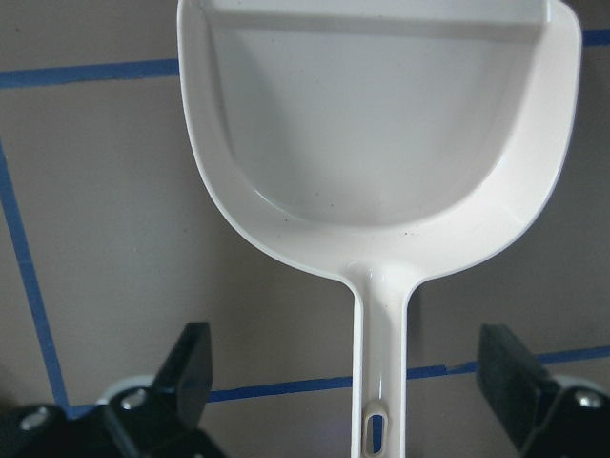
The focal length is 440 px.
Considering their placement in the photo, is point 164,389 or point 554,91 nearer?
point 164,389

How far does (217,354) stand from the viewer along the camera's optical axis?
12.22 inches

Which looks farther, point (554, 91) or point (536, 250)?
point (536, 250)

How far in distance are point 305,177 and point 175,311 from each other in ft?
0.417

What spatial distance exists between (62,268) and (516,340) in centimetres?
27.6

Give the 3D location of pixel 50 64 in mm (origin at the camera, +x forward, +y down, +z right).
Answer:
(258, -96, -153)

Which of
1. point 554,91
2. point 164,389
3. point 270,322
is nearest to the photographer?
point 164,389

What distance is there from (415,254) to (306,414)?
0.146 metres

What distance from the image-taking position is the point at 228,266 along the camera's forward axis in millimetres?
296

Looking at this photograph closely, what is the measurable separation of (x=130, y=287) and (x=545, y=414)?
0.857 feet

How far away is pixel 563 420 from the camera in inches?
3.79

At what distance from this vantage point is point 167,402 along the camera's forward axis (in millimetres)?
100

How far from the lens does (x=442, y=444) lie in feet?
1.108

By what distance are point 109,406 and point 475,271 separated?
0.268m

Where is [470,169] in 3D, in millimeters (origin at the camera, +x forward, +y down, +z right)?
(290, -39, 106)

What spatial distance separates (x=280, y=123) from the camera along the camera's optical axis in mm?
274

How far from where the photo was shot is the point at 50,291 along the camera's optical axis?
29.3 centimetres

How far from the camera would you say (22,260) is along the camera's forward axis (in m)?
0.286

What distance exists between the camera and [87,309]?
0.975ft

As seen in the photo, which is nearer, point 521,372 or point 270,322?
point 521,372

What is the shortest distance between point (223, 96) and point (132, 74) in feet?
0.182

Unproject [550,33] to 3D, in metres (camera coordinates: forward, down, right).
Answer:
(0.264, -0.117, 0.145)

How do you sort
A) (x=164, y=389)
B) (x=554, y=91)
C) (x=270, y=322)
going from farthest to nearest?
(x=270, y=322) → (x=554, y=91) → (x=164, y=389)
